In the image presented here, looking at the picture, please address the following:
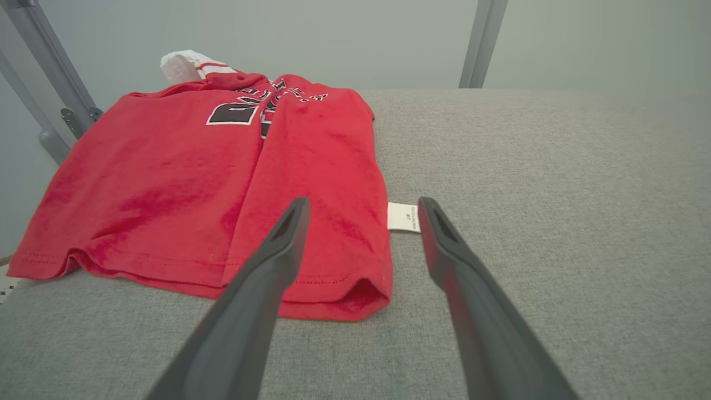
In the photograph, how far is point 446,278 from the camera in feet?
0.26

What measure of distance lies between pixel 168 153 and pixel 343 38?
1.771 ft

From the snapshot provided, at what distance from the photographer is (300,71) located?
67.3 centimetres

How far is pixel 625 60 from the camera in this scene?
2.359ft

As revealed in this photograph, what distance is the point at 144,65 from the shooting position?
2.073 feet

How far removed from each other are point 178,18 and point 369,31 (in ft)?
1.40

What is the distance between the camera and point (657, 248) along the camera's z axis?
0.19 m

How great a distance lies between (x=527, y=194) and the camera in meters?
0.23

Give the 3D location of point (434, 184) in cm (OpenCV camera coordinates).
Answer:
(6.9, -0.6, 23.6)

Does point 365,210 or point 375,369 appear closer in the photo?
point 375,369

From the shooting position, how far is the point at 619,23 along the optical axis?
0.66m

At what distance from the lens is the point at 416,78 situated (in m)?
0.71

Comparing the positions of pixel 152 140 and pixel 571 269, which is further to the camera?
pixel 152 140

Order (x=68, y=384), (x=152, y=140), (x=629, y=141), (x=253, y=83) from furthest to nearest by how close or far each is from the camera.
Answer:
(x=253, y=83)
(x=629, y=141)
(x=152, y=140)
(x=68, y=384)

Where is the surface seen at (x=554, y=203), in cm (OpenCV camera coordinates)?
(16.4, 1.0, 21.9)

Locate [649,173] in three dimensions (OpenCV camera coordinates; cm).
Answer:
(28.3, -1.7, 24.7)

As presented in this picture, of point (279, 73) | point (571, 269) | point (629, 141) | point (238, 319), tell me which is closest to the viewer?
point (238, 319)

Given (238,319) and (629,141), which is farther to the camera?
(629,141)

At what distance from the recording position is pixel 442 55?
0.68 m

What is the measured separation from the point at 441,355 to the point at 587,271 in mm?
119

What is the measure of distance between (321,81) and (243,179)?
21.62 inches

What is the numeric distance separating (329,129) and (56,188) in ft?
0.76

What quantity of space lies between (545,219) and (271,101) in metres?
0.28
